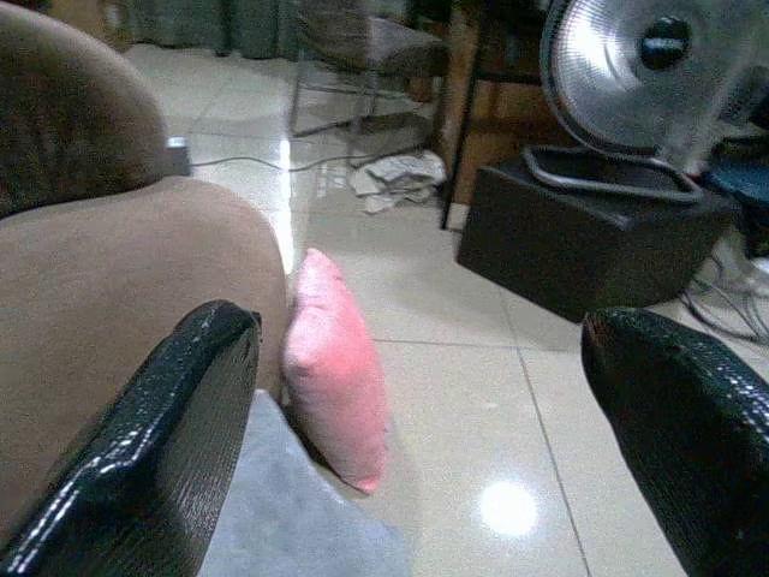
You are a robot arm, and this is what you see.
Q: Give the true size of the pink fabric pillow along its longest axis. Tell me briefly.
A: Roughly 40.1 centimetres at its longest.
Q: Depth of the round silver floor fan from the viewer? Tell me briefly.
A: It's 99.6 centimetres away.
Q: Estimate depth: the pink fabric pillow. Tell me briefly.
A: It's about 65.8 centimetres away.
